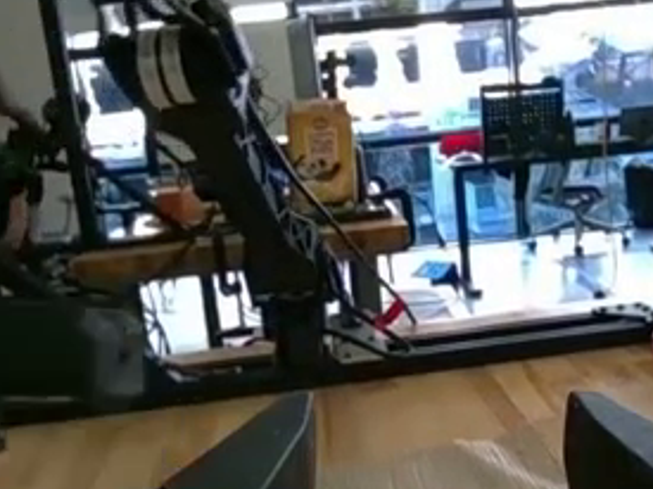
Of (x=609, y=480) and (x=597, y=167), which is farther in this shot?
(x=597, y=167)

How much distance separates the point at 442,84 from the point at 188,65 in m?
3.40

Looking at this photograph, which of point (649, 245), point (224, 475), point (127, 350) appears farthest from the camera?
point (649, 245)

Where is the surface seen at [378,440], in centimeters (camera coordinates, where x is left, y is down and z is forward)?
(-4.2, 15.5, 60.1)

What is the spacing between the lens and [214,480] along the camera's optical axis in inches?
3.01

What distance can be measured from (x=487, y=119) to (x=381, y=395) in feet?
9.92

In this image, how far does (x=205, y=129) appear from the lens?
58.0 centimetres

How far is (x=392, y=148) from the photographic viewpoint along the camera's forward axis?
362.8 cm

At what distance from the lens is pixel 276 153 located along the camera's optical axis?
25.84 inches

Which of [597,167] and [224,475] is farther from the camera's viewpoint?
[597,167]

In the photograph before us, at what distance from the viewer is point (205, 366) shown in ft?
2.61

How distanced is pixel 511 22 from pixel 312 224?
337.0 cm

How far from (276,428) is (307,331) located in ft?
2.24

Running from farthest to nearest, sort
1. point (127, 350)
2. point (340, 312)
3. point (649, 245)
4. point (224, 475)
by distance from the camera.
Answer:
1. point (649, 245)
2. point (340, 312)
3. point (127, 350)
4. point (224, 475)

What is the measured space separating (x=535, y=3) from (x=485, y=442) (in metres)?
3.61

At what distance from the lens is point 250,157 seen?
0.61m

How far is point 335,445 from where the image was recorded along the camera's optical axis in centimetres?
60.4

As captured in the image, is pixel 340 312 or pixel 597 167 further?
pixel 597 167

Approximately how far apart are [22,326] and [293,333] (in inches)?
22.25

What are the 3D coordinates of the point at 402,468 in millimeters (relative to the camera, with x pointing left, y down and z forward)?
(-56, 163, 549)

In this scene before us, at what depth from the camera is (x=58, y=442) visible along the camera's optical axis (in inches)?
27.75

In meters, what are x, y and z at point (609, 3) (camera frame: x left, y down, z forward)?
(-1.383, -1.173, 3.770)

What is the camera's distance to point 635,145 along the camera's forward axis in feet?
11.52
